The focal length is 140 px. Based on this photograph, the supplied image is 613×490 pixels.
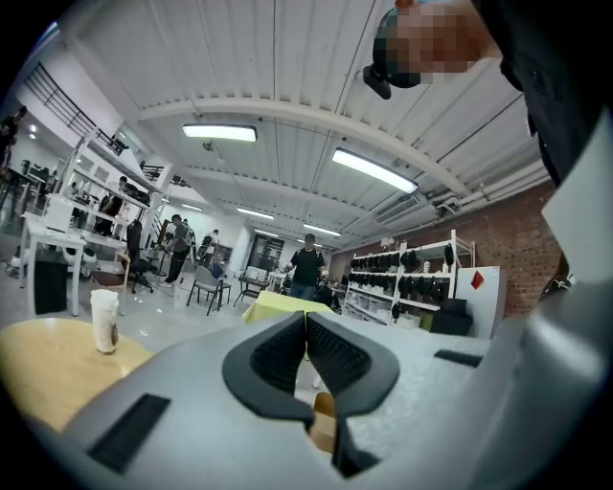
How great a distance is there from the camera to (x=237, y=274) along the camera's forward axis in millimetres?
4726

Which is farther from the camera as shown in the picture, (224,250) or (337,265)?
(337,265)

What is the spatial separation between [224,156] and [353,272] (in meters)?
4.345

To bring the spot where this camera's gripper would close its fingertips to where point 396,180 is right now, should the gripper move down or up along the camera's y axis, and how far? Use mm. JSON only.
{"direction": "up", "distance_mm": 859}

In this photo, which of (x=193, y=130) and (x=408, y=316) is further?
(x=408, y=316)

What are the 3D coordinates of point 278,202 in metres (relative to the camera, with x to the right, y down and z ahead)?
(-0.817, -1.145, 4.146)

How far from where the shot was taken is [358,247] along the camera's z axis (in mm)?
5120

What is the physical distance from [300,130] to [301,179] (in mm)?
1199

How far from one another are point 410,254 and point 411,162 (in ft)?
4.660

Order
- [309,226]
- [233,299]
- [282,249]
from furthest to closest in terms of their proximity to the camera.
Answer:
1. [282,249]
2. [309,226]
3. [233,299]

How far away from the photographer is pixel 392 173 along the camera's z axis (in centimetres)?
157.6

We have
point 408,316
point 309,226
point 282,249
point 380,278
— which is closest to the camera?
point 408,316

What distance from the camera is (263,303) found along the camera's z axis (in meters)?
1.150

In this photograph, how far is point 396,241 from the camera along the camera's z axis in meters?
2.818

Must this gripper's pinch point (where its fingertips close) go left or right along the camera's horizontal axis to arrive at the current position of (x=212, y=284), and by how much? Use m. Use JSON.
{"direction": "left", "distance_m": 1.535}

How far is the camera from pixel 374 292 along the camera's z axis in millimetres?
2817

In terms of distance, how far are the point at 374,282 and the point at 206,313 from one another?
10.797 ft

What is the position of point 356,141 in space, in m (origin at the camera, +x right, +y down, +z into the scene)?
(0.681, -1.348, 1.667)

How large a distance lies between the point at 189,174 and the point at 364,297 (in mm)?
5372

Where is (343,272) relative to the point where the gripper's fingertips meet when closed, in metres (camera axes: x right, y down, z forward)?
(1.383, 1.108, 5.141)

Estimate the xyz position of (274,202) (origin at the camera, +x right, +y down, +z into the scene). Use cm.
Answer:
(-93.5, -115.2, 416.0)

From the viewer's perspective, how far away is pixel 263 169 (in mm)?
2797

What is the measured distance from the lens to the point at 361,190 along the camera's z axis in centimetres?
276.3

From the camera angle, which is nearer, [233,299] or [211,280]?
[211,280]

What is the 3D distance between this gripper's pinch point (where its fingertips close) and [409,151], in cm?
217.8

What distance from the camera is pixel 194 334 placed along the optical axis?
52.29 inches

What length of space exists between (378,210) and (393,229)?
2.587 feet
